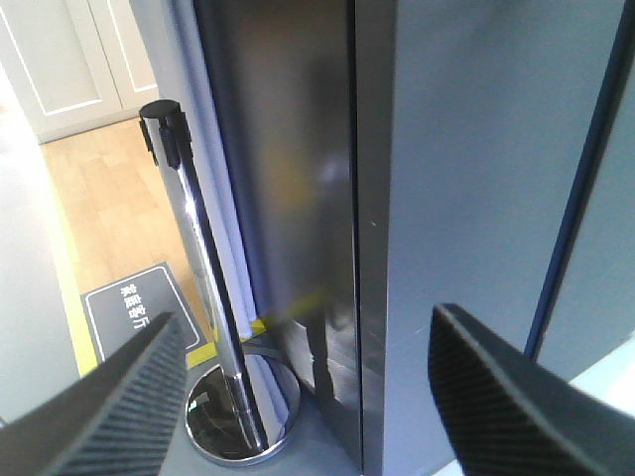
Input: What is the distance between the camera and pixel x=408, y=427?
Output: about 92.2 cm
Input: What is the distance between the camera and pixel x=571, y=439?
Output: about 6.5 cm
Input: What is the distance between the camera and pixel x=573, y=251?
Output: about 90.1 cm
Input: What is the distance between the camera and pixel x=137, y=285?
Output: about 174.3 cm
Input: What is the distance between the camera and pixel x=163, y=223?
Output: about 203.7 cm
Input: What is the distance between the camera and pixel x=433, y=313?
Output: about 11.1 cm
